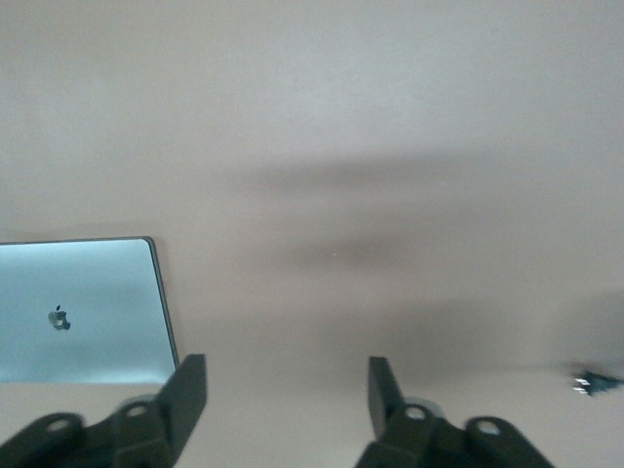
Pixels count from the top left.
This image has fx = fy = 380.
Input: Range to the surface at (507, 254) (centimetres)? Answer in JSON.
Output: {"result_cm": 43.7}
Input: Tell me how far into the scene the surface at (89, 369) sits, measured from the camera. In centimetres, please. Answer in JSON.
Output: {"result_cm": 53.1}
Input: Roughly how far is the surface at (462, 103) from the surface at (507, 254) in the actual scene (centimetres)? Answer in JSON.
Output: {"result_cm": 18.0}
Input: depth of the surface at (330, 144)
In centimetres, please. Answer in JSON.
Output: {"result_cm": 42.1}
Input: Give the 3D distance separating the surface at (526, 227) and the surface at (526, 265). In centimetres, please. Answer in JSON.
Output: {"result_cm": 4.6}
